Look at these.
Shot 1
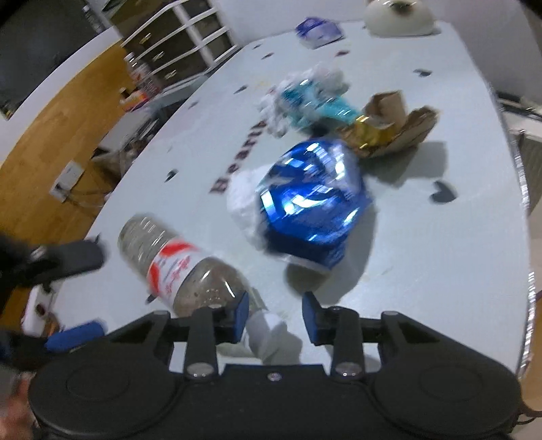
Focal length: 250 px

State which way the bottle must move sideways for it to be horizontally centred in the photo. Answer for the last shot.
Right.
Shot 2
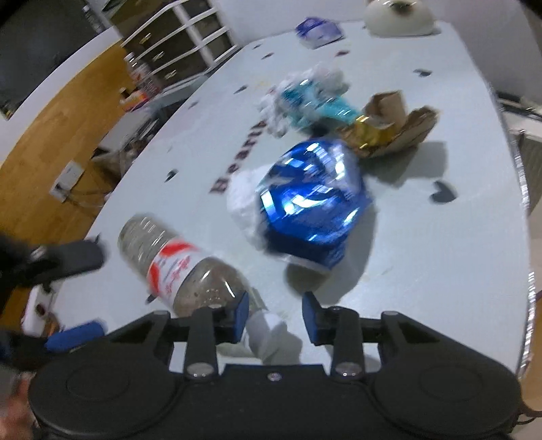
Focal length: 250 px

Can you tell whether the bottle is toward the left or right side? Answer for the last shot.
Left.
